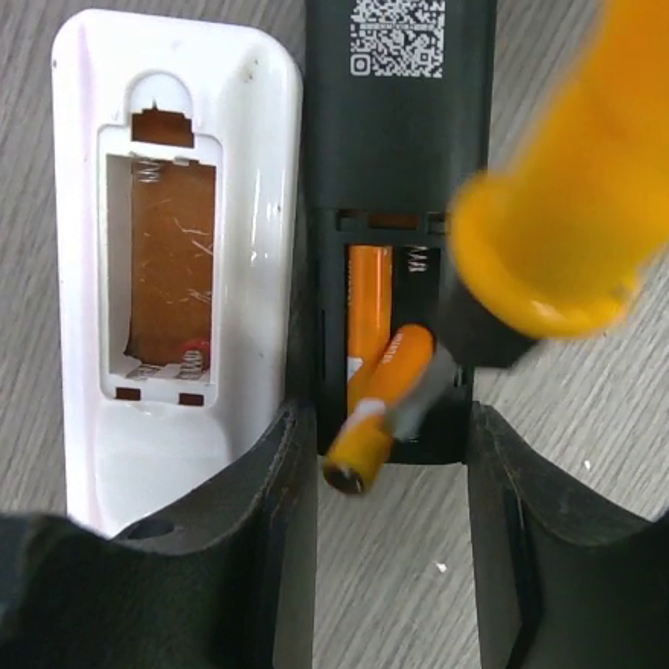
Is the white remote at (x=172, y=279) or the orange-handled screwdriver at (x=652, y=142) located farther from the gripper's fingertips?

orange-handled screwdriver

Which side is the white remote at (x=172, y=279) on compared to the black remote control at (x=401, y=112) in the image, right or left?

left

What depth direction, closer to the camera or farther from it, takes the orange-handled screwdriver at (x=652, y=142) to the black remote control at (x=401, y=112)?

farther

